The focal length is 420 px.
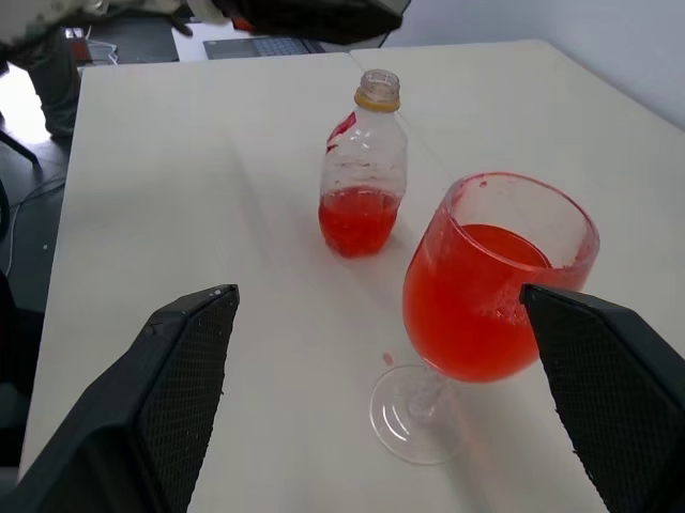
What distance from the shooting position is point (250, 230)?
1.243ft

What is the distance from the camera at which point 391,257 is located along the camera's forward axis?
0.372 meters

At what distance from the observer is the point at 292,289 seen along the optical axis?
0.339 m

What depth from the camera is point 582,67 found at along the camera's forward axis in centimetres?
70.7

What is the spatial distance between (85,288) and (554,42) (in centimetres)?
84.9

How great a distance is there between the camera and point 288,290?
1.108 feet

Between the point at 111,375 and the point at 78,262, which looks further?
the point at 78,262

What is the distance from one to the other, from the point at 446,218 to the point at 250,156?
1.103ft

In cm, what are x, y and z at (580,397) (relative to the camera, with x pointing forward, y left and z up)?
(8.0, -4.7, -2.7)

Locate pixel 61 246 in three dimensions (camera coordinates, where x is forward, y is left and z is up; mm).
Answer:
(349, 230, 10)

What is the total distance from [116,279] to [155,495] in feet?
1.009

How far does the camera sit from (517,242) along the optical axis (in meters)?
0.189

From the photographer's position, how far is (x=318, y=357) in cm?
30.0

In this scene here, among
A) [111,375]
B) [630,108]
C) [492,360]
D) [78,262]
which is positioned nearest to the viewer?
[111,375]

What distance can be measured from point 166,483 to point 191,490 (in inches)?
0.44

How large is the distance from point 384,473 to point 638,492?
0.210 metres

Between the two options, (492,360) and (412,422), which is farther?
(412,422)

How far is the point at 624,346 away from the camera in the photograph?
69mm

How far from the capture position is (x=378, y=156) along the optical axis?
30.2 cm

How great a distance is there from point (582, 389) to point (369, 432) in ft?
0.684

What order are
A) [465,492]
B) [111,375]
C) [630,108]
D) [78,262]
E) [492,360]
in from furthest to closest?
[630,108] > [78,262] > [465,492] > [492,360] > [111,375]

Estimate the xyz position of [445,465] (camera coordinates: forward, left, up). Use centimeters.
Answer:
(25.8, -6.7, -12.8)

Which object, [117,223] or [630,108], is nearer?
[117,223]
